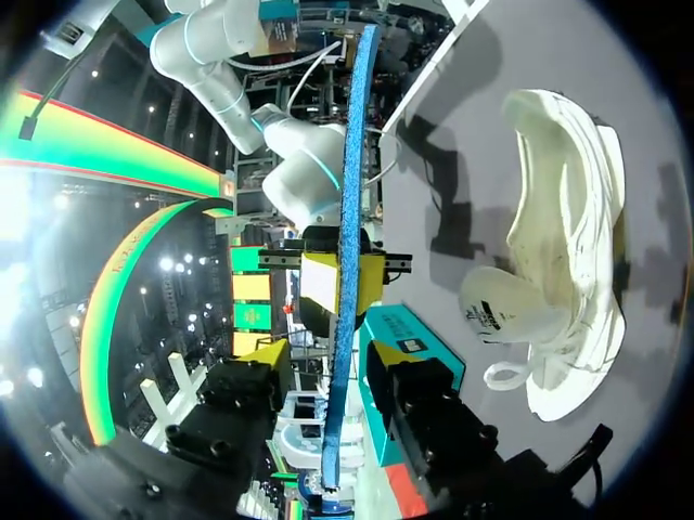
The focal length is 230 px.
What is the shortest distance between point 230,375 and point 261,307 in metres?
7.406

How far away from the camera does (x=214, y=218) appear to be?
20.589ft

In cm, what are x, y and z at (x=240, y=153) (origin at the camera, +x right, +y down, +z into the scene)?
(-101.2, -108.4, 201.4)

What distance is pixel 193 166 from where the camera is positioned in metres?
4.495

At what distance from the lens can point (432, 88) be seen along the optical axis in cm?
38.4

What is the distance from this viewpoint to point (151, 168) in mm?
3183

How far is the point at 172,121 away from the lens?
11.862ft

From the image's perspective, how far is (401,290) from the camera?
0.714 metres

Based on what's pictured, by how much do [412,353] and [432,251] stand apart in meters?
0.231

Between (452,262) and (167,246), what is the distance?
5.616 m

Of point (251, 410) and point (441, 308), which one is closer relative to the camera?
point (251, 410)

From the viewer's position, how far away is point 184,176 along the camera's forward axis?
4.268 meters

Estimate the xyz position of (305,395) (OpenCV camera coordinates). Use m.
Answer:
(-0.878, 3.532, 5.141)

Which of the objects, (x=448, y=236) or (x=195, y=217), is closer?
(x=448, y=236)

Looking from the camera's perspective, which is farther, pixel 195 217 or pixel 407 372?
pixel 195 217

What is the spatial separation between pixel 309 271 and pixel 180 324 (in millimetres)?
6161

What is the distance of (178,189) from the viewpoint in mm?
4147

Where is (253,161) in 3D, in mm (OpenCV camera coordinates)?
(-861, -975, 2040)

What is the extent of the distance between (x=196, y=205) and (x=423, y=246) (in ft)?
19.302

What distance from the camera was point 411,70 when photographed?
1.752 m

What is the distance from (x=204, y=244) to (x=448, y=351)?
6.663 meters

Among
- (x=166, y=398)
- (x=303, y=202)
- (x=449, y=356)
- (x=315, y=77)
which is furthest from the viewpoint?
(x=166, y=398)

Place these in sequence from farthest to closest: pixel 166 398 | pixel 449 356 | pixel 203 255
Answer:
pixel 203 255, pixel 166 398, pixel 449 356
